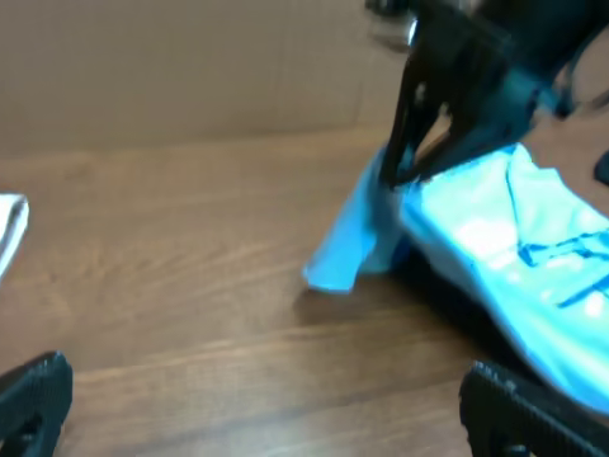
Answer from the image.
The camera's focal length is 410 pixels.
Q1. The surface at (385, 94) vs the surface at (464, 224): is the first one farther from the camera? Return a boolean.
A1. true

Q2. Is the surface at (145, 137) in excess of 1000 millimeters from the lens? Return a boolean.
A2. false

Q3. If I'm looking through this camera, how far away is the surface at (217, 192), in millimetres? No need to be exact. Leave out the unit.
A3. 537

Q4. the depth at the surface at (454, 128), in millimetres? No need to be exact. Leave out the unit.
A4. 232

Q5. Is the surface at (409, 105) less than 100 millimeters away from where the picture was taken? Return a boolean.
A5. false

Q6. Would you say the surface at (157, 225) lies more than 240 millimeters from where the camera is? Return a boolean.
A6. true

